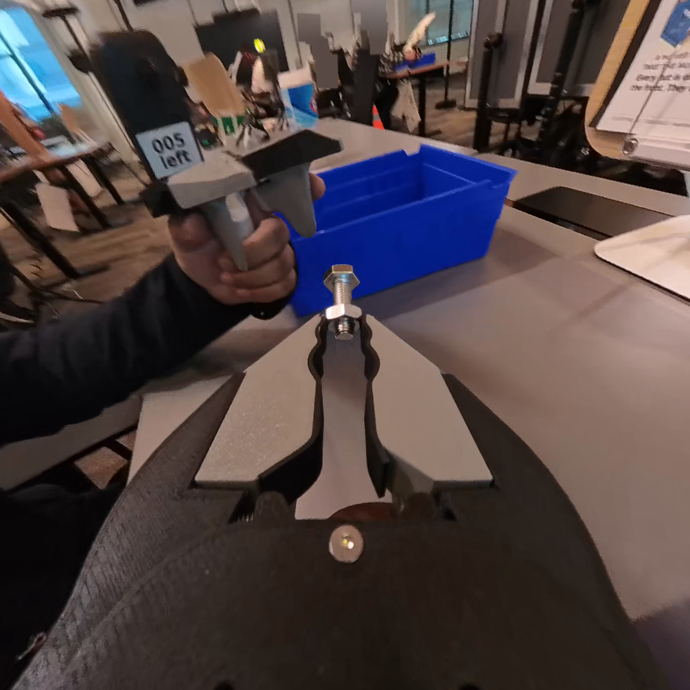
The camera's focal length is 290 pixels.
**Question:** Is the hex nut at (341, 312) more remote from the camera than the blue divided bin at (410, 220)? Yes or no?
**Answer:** no

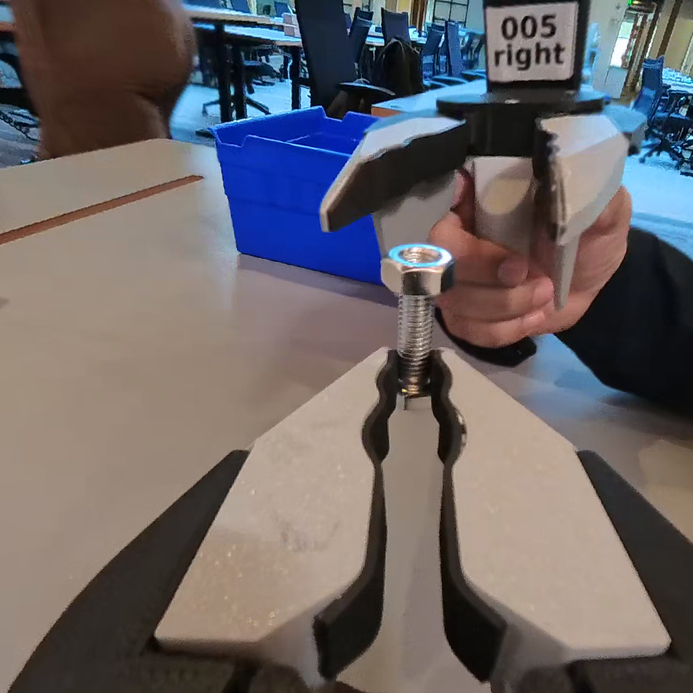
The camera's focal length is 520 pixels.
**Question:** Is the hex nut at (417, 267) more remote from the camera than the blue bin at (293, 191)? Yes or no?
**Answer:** no

